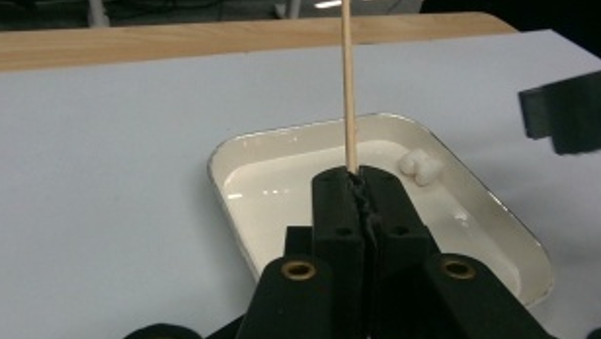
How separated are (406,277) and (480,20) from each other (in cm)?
55.2

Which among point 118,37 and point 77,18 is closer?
point 118,37

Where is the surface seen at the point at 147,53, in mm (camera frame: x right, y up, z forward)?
(-131, 99, 372)

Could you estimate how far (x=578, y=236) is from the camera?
25.6 centimetres

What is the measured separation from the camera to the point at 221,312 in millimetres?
187

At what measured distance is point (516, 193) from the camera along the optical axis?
27.8 centimetres

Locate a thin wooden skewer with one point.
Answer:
[348, 73]

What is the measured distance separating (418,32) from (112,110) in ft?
1.13

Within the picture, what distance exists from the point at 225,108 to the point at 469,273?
251 mm

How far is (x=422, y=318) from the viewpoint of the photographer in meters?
0.07

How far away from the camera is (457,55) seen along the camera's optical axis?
0.42 m

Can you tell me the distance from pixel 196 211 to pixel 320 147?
3.64 inches

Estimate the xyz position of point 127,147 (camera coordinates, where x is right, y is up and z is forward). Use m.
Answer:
(-0.103, 0.013, 0.256)

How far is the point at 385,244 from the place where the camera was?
7.2cm

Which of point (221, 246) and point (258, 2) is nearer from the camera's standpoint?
point (221, 246)

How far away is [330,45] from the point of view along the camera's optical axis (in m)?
0.43

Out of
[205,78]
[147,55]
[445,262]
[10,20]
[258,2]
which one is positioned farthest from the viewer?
[258,2]

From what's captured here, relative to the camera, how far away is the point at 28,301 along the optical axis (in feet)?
0.59
